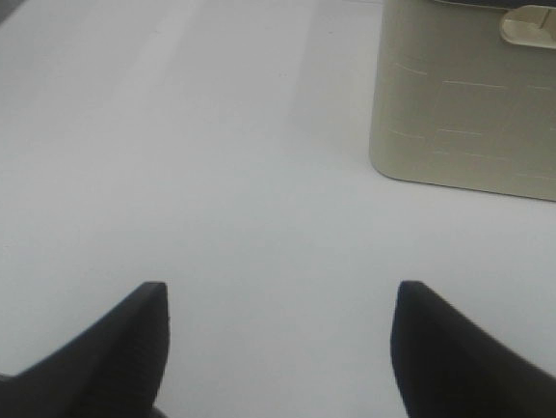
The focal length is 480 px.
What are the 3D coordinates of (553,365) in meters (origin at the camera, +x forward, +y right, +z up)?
(0.365, 0.205, -0.116)

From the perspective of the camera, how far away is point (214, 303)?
0.39 m

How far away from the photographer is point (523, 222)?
0.45 meters

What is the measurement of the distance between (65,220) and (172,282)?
0.402ft

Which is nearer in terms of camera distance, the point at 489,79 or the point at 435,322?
the point at 435,322

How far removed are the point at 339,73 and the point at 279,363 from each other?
1.173 ft

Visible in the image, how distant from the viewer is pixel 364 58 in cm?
59.7

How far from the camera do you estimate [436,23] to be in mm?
323

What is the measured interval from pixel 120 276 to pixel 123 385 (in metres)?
0.33

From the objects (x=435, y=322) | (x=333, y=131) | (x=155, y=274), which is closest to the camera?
(x=435, y=322)

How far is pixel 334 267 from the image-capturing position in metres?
0.41

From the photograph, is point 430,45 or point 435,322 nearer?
point 435,322

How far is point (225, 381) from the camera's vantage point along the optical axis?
35.7 cm

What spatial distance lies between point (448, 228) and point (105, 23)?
1.652 ft

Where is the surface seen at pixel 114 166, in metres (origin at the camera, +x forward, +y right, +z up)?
(0.482, -0.163, 0.042)

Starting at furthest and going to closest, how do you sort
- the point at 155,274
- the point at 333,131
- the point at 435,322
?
the point at 333,131 > the point at 155,274 > the point at 435,322

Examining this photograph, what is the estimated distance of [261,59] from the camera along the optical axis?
0.59 metres

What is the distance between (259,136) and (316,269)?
16.9cm

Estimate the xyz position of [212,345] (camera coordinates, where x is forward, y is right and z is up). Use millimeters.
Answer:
(373, -50, -103)

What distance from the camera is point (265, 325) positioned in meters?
0.38

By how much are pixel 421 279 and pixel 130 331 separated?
350 millimetres

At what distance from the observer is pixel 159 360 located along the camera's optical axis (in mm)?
112
